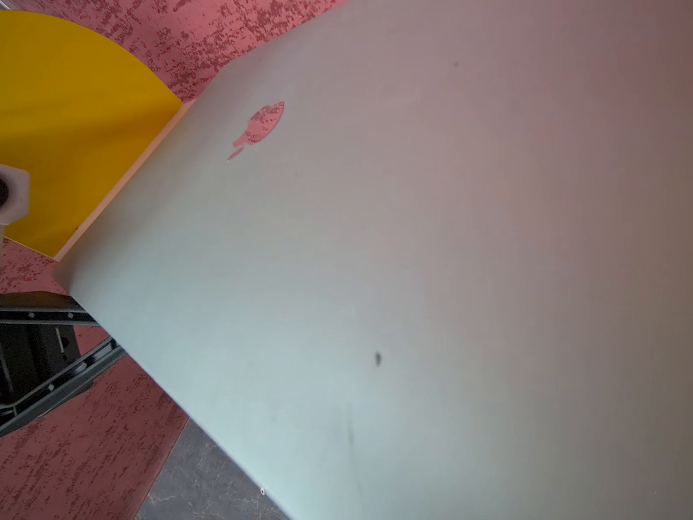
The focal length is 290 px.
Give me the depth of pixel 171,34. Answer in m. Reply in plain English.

The distance between the lens and pixel 171,34 is 0.354 m.

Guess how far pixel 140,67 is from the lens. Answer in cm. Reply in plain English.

The camera sees pixel 140,67 at a depth of 32.1 cm.

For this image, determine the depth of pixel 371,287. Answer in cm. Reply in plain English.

The camera is separated from pixel 371,287 by 7.4 cm.

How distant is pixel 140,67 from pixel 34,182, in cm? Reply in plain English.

Straight-line distance, pixel 34,182 to pixel 140,67: 14.8 cm.

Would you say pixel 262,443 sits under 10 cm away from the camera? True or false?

True

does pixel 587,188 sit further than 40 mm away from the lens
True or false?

True

